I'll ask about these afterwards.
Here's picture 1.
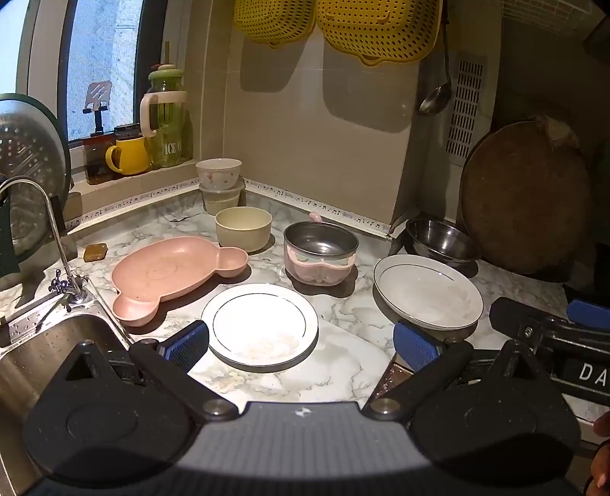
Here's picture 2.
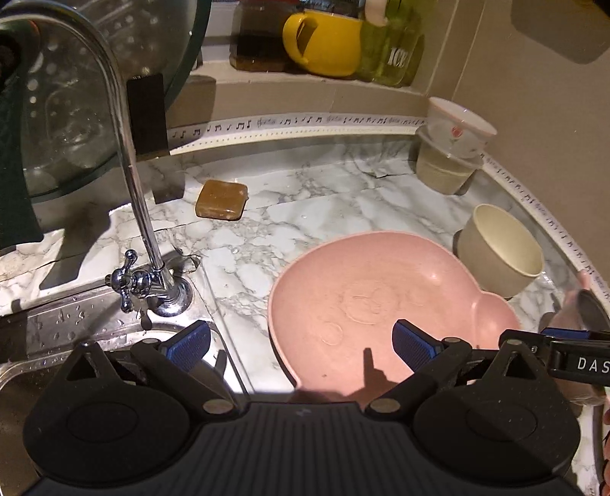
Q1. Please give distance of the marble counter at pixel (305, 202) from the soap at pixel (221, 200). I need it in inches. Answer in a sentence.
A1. The vector from the marble counter at pixel (305, 202) to the soap at pixel (221, 200) has a length of 3.8 inches.

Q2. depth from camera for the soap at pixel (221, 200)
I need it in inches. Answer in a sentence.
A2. The soap at pixel (221, 200) sits 11.3 inches from the camera.

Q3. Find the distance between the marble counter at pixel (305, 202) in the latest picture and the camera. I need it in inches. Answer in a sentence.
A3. From where the picture was taken, the marble counter at pixel (305, 202) in the latest picture is about 13.0 inches away.

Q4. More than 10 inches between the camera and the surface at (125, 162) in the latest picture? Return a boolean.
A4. False

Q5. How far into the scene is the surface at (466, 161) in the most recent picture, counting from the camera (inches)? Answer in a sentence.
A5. The surface at (466, 161) in the most recent picture sits 13.9 inches from the camera.

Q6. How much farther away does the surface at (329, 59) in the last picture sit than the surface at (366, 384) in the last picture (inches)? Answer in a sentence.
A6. Relative to the surface at (366, 384) in the last picture, the surface at (329, 59) in the last picture is further back by 3.6 inches.

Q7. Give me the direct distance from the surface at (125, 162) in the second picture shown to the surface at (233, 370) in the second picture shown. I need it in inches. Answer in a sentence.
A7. The vector from the surface at (125, 162) in the second picture shown to the surface at (233, 370) in the second picture shown has a length of 6.5 inches.

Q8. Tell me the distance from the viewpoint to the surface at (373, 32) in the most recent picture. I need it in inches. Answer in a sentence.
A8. The depth of the surface at (373, 32) in the most recent picture is 10.7 inches.

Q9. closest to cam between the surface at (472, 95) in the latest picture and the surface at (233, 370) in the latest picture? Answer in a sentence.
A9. Of the surface at (472, 95) in the latest picture and the surface at (233, 370) in the latest picture, the lower depth value goes to the surface at (233, 370) in the latest picture.

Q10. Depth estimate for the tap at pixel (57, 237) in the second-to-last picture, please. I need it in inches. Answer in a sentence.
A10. By my estimate, the tap at pixel (57, 237) in the second-to-last picture is 13.1 inches from the camera.

